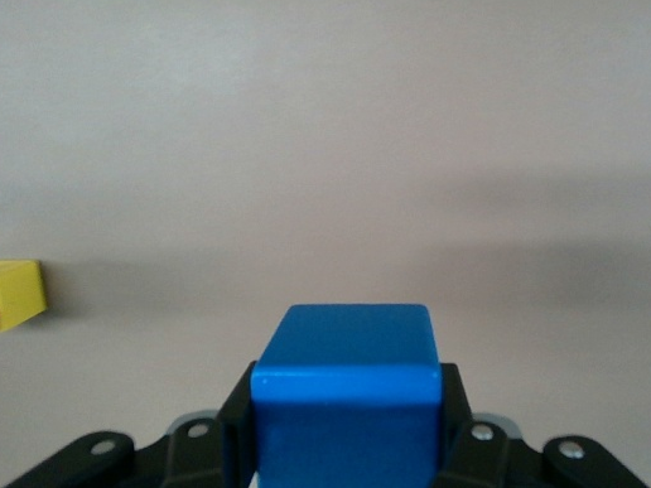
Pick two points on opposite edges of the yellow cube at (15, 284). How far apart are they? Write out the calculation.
Real size: about 5.7 cm
Edges: (15, 260), (15, 325)
Size in pixels = 325 - 260 = 65 px
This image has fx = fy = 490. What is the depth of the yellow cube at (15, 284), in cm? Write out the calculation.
Depth = focal length * real size / size in pixels = 490 * 5.7 / 65 = 43.0 cm
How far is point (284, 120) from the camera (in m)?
0.41
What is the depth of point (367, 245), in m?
0.43
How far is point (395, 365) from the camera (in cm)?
13.1
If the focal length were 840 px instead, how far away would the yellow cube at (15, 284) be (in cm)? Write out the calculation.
Depth = focal length * real size / size in pixels = 840 * 5.7 / 65 = 73.7 cm
